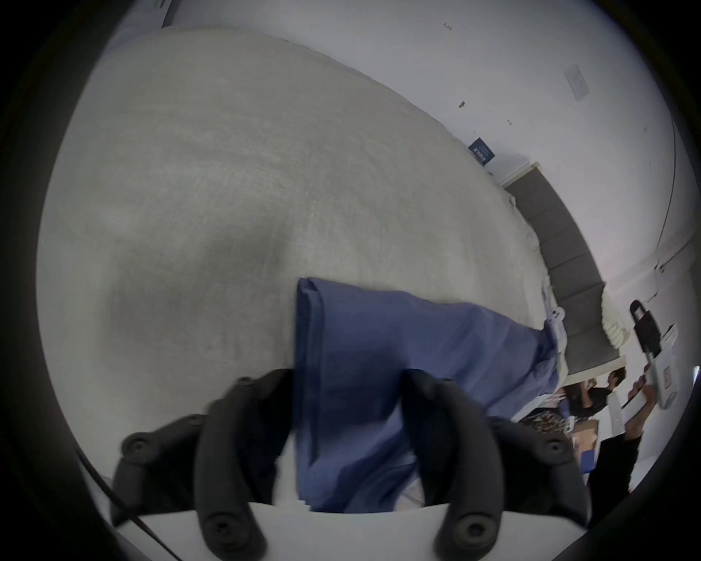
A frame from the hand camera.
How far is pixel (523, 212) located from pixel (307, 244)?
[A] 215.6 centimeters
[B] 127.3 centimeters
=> B
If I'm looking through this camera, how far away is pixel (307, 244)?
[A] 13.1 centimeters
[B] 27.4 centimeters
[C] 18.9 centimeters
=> A
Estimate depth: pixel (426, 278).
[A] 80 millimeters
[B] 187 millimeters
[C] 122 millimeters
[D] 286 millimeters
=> B
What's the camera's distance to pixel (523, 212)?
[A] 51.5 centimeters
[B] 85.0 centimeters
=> B
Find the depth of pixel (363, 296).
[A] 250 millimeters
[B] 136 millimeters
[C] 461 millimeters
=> B
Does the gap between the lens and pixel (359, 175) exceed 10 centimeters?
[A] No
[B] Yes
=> B
